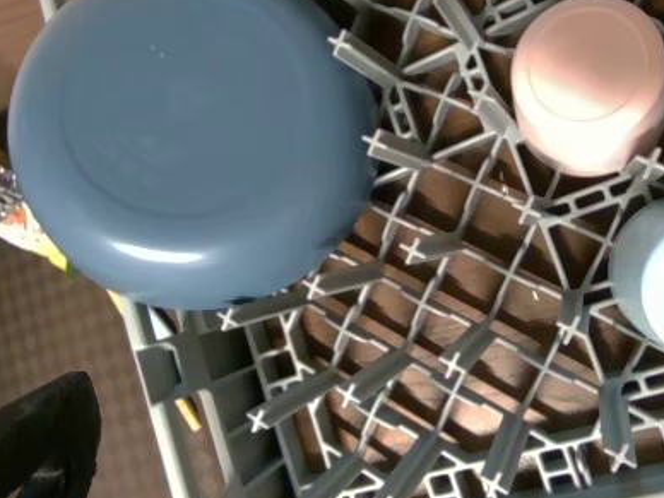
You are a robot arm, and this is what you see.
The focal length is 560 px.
**Question:** how far ahead of the gripper tips is the pinkish-white cup along its axis
1: 311 millimeters 2: 141 millimeters 3: 29 millimeters 4: 64 millimeters
**Answer:** 2

**Question:** how much do we translate the arm in the plane normal to the approach direction to target the pinkish-white cup
1: right: 75 millimeters / down: 33 millimeters 2: left: 75 millimeters / up: 33 millimeters 3: right: 75 millimeters / up: 33 millimeters 4: left: 75 millimeters / down: 33 millimeters
**Answer:** 3

